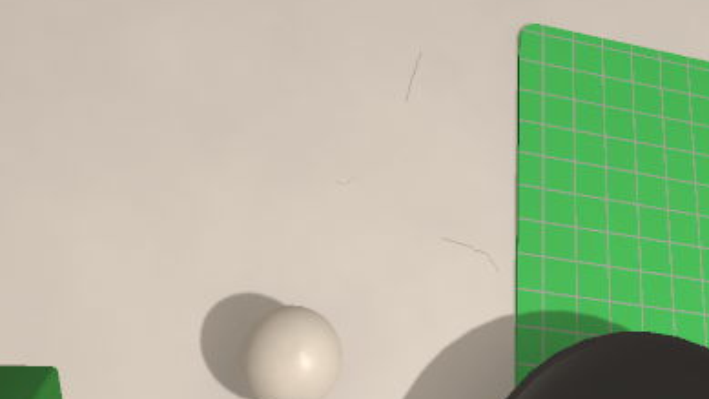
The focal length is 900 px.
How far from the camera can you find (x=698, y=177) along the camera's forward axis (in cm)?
44.2

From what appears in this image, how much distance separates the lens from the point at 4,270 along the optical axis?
34.9 cm

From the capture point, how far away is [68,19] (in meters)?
0.388

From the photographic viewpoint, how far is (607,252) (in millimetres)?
416

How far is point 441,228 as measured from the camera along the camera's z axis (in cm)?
40.1

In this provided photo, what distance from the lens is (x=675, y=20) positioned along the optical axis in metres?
0.474

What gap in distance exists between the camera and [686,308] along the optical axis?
0.417 metres

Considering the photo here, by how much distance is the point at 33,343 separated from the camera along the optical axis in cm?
34.4

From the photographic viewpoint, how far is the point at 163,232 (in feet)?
1.211
